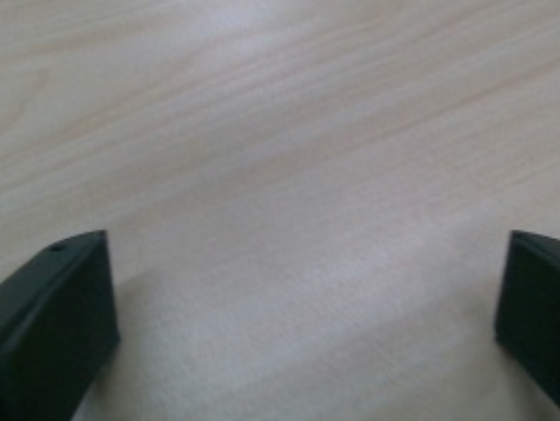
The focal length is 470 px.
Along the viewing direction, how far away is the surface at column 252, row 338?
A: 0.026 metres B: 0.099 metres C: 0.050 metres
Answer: B
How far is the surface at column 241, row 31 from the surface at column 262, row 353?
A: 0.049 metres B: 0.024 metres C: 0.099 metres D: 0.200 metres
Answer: C
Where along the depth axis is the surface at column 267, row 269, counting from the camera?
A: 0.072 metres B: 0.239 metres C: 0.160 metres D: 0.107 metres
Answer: D
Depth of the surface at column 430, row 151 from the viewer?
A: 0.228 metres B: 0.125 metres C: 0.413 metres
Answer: B
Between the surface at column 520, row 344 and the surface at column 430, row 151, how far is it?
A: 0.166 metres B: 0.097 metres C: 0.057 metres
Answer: C
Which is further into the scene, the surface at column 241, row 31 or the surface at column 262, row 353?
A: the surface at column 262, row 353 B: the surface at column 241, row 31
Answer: B
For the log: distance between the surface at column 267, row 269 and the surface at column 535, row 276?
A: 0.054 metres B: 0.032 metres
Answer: A
